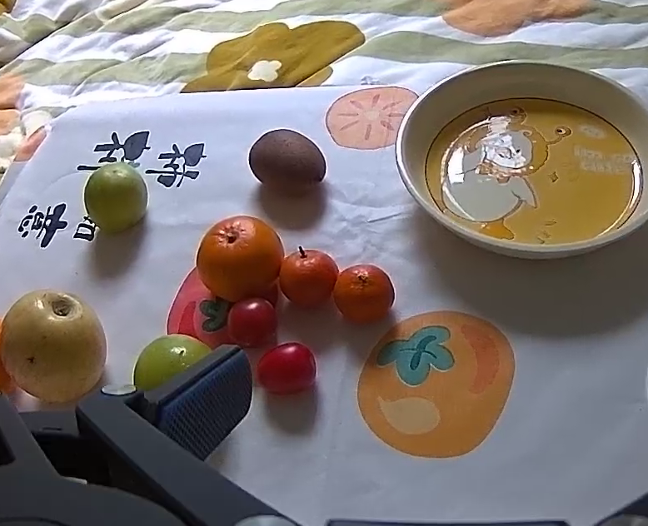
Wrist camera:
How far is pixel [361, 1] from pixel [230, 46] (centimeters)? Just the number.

22.7

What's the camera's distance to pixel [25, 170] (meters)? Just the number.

0.554

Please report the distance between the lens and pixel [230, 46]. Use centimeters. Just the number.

96.2

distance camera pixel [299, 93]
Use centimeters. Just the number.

54.9

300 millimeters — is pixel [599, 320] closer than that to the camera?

no

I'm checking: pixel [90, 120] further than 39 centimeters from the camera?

yes

